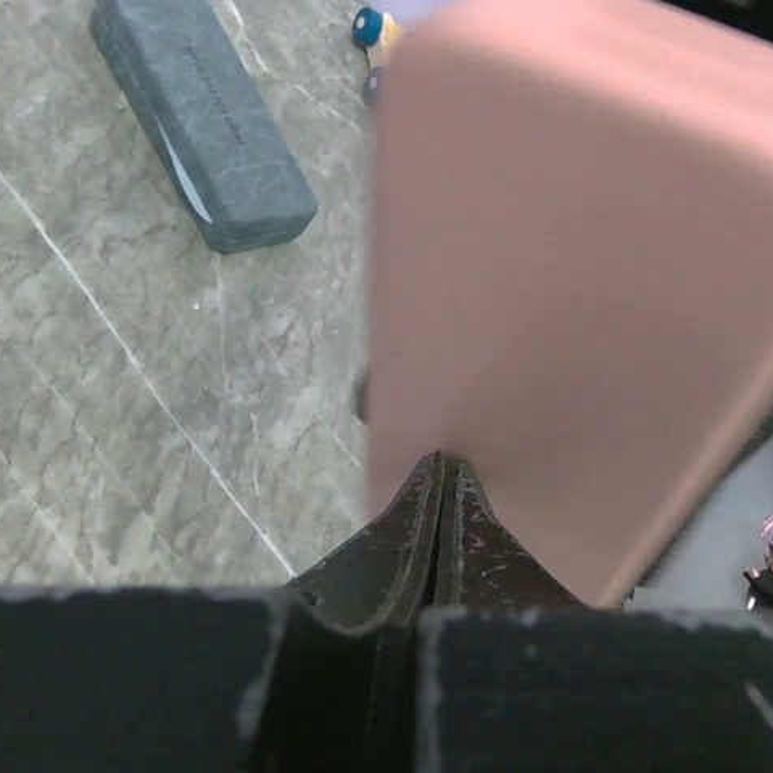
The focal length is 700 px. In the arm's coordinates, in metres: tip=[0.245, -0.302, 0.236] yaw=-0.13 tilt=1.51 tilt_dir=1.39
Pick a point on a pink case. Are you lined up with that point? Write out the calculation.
Pink case: pixel (633, 165)
Spot straight below the gripper: (449, 472)
Gap right in the picture ≈ -0.029 m, ignoring height (the point only appears right of the landing spot because of the viewpoint)
Gap up in the picture ≈ 0.005 m
Picture right, in the arm's axes = (cos(yaw), sin(yaw)) = (cos(-0.13), sin(-0.13)) = (0.992, -0.130)
Picture up, in the arm's axes = (-sin(yaw), cos(yaw)) = (0.130, 0.992)
Move = gap right × picture right + gap up × picture up = -0.029 × (0.992, -0.130) + 0.005 × (0.130, 0.992) = (-0.028, 0.009) m
Target = tip + move = (0.245, -0.302) + (-0.028, 0.009) = (0.217, -0.293) m
Distance to move = √((-0.028)² + 0.009²) = 0.029 m
Lined up (within 0.02 m)? 0.029 ≥ 0.02, so no
